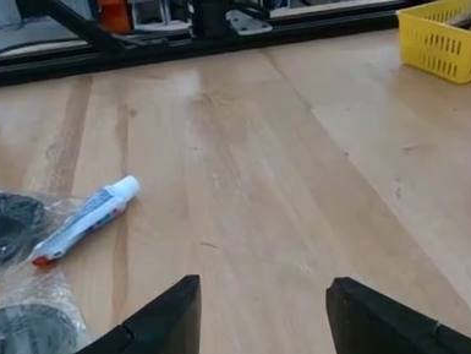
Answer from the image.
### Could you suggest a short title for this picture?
Gripper Over a Wooden Tabletop

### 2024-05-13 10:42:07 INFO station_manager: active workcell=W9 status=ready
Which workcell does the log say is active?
W9

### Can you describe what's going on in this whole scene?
Two black gripper fingers reach in over a light wooden tabletop. On the left, a white and blue tube lies beside dark round items in clear plastic, and a yellow basket sits at the upper right. A black frame or rail runs along the back of the table.

### How far must the arm move sideways so the gripper is aligned with the point at (x=43, y=260) in millimetres?
left: 130

### How far should the end effector advance along its axis to be level with the point at (x=43, y=260) in millimetres? Just the number.
140

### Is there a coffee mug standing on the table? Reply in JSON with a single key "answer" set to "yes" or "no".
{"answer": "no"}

